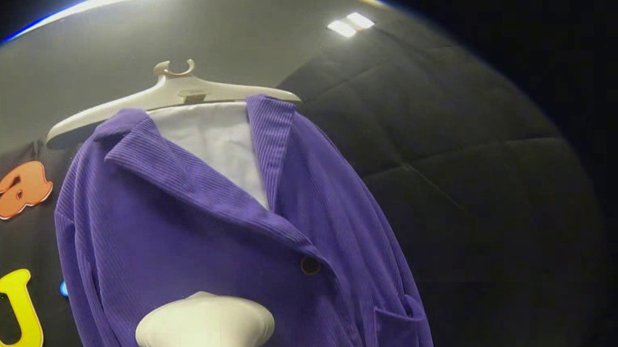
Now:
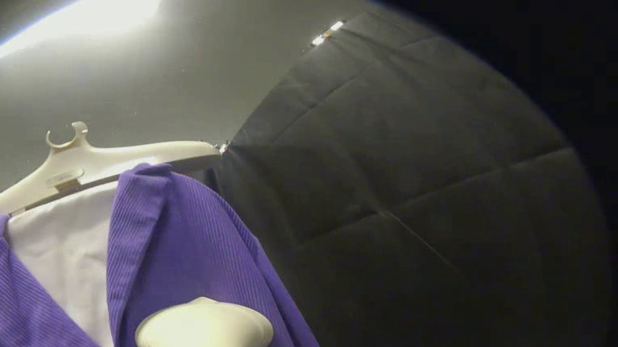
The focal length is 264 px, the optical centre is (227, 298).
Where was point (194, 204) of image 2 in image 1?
[304, 126]
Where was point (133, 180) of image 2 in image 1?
[263, 101]
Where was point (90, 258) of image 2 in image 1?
[235, 145]
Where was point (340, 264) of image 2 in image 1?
hidden
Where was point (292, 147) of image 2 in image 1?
[322, 110]
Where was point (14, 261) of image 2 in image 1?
[161, 136]
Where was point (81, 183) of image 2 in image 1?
[204, 99]
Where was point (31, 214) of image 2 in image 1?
[169, 110]
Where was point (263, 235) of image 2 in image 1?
hidden
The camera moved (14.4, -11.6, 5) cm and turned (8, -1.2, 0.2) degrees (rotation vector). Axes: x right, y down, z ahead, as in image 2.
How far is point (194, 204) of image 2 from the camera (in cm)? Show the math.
Match in image 1: (304, 126)
Lens distortion: too large to triangulate
Depth: about 25.5 cm
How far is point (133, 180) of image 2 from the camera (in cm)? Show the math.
Match in image 1: (263, 101)
Lens distortion: too large to triangulate
Depth: about 22.8 cm
